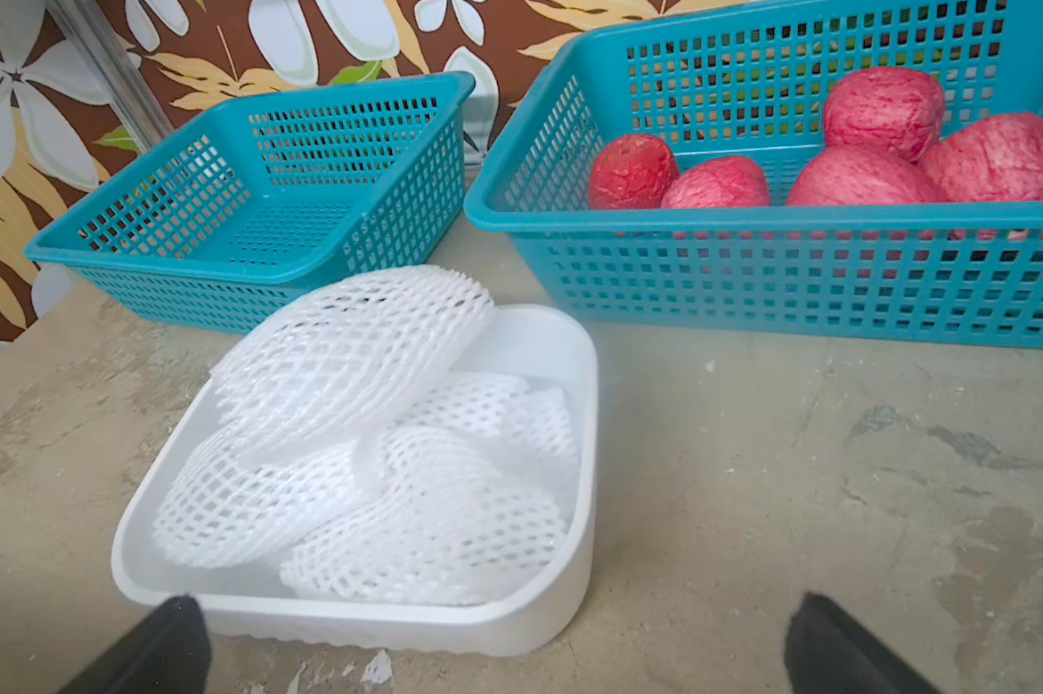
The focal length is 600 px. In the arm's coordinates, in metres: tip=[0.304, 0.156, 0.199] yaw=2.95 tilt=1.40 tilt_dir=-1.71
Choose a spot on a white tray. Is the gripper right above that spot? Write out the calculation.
White tray: pixel (535, 344)
Spot straight below the gripper: below the image
Error right in the image ≈ -0.015 m
Error up in the image ≈ 0.210 m
Image right, in the arm's axes = (cos(yaw), sin(yaw)) = (cos(2.95), sin(2.95)) = (-0.982, 0.190)
Image up, in the arm's axes = (-sin(yaw), cos(yaw)) = (-0.190, -0.982)
Move = error right × image right + error up × image up = -0.015 × (-0.982, 0.190) + 0.210 × (-0.190, -0.982) = (-0.025, -0.209) m
Target = tip + move = (0.304, 0.156) + (-0.025, -0.209) = (0.279, -0.053) m
Distance to move = √((-0.025)² + (-0.209)²) = 0.210 m
Lined up (within 0.02 m)? 0.210 ≥ 0.02, so no
